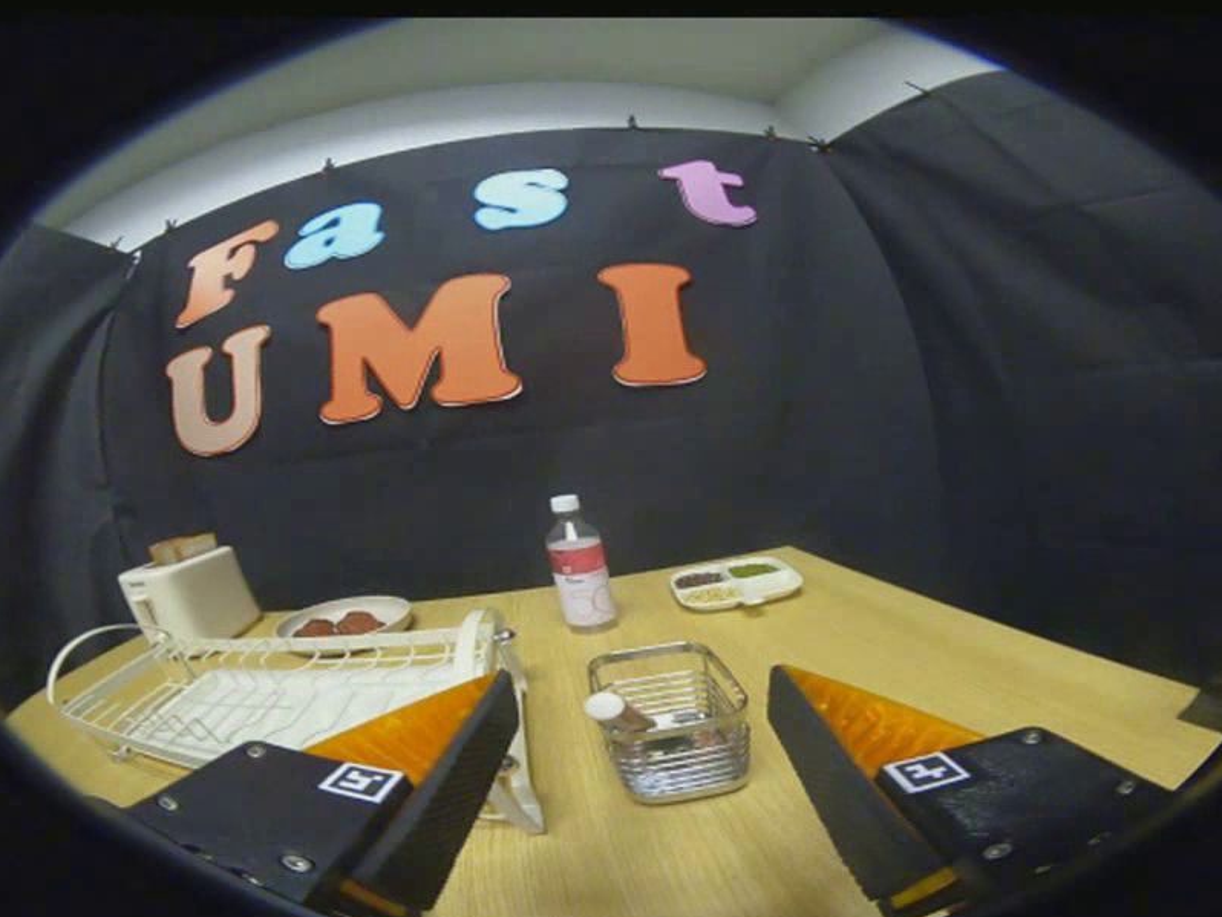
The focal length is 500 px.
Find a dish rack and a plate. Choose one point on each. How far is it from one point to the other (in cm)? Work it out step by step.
Dish rack: pixel (313, 698), depth ≈ 37.6 cm
Plate: pixel (735, 591), depth ≈ 57.1 cm
Difference in the image plane ≈ 43.6 cm
Depth difference = 57.1 − 37.6 = 19.5 cm
Total distance = √(difference in the image plane² + depth difference²) = √(43.6² + 19.5²) = 47.8 cm
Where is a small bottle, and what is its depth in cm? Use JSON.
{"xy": [579, 561], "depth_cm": 52.3}
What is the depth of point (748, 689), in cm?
35.7
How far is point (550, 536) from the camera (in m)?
0.54
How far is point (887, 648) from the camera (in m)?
0.36
